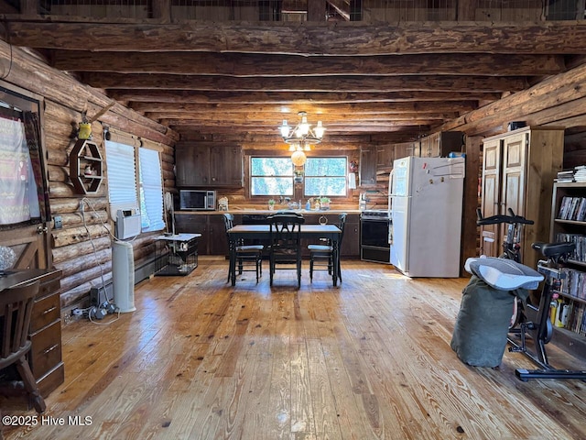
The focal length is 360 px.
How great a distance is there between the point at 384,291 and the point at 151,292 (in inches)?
117

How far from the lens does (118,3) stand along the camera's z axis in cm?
307

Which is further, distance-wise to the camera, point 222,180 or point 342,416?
point 222,180

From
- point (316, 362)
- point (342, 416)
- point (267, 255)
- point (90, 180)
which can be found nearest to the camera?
point (342, 416)

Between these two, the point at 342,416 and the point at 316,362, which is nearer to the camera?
the point at 342,416

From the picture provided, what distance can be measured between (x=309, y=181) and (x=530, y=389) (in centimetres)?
558

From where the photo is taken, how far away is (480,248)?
5.43 metres

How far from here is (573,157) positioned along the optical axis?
3469mm

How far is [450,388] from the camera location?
2.32 m

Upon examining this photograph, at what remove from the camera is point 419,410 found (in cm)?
208

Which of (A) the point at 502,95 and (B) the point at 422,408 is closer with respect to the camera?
(B) the point at 422,408

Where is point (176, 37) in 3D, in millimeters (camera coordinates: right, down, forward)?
(-938, -1468, 2861)

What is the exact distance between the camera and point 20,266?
2.86 meters

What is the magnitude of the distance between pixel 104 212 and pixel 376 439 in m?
3.84

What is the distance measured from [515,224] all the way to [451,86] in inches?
75.3

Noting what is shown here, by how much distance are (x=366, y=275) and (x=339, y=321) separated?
2.11 metres

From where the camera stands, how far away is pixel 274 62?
3480 mm

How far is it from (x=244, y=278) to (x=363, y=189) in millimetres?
3355

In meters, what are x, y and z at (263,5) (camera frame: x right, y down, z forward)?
(-0.26, -1.87, 3.10)

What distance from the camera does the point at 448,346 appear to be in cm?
294

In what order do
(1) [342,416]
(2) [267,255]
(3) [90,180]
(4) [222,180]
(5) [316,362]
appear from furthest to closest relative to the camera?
(4) [222,180] → (2) [267,255] → (3) [90,180] → (5) [316,362] → (1) [342,416]

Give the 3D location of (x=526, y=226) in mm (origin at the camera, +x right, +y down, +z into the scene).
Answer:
(2323, 68, 3535)

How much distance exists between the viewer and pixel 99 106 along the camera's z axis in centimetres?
424
